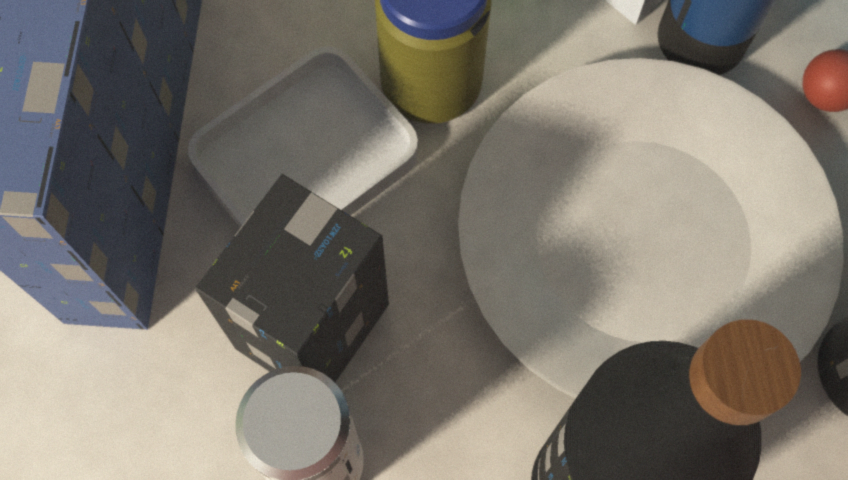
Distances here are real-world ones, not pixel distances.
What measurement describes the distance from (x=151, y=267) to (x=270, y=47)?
17.2cm

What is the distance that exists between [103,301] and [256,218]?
0.381 ft

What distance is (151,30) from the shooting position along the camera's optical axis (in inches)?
23.70

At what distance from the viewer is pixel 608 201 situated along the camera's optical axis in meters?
0.66

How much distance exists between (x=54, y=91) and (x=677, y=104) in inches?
15.10

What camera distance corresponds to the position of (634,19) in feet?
2.32

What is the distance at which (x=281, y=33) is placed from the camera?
707mm

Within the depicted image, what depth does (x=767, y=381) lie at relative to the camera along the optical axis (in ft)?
1.06

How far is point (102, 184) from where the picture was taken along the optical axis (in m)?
0.54

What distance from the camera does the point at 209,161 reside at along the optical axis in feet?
2.20

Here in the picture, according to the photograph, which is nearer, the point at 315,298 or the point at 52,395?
the point at 315,298

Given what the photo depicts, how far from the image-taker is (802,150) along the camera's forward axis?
2.146 feet

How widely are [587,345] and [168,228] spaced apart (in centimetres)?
26.8

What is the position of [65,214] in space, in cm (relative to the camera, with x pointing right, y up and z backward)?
(-16.5, 1.2, -48.6)

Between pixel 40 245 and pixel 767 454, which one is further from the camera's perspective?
pixel 767 454

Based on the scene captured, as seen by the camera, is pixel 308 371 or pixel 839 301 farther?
pixel 839 301

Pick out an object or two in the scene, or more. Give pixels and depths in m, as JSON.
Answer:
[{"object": "box", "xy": [298, 283], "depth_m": 0.518}, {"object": "bottle", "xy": [676, 409], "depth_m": 0.360}]

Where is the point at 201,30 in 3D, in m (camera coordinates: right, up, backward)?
(-0.149, 0.140, -0.708)
